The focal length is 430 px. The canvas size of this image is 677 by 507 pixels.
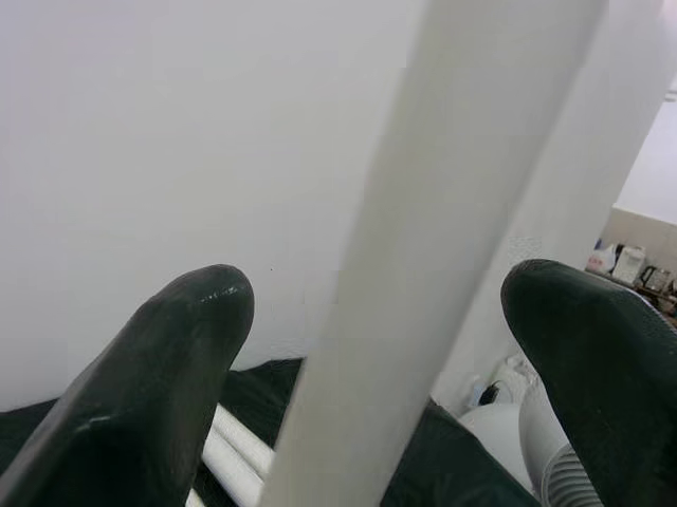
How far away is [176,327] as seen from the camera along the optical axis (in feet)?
0.23

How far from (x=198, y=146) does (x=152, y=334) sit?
1.297ft

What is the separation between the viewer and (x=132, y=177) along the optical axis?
393mm

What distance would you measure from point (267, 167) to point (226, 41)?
0.13 meters

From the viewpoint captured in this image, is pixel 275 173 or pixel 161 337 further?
pixel 275 173

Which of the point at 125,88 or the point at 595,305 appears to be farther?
the point at 125,88

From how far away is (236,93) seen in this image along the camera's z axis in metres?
0.43

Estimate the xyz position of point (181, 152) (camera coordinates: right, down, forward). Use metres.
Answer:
(-0.157, -0.096, 0.417)

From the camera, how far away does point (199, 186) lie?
1.453ft

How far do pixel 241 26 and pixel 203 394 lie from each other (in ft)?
1.39

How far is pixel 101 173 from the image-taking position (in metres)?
0.37

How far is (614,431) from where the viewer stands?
6.6cm

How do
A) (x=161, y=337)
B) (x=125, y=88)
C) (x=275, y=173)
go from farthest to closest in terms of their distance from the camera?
(x=275, y=173) > (x=125, y=88) > (x=161, y=337)

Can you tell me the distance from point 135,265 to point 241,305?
1.245ft

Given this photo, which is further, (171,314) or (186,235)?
(186,235)

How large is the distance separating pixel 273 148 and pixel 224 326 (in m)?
0.43

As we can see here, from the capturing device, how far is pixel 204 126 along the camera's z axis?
42.4 cm

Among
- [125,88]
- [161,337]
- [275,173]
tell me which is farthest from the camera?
[275,173]

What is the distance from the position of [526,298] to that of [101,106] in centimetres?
37.8

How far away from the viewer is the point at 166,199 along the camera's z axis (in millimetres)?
423

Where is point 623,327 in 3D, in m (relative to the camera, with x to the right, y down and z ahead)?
(0.044, 0.012, 0.069)

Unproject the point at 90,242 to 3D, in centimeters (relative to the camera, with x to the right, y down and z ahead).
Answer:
(-22.6, -0.9, 38.5)

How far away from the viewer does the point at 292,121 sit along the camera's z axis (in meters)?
0.49
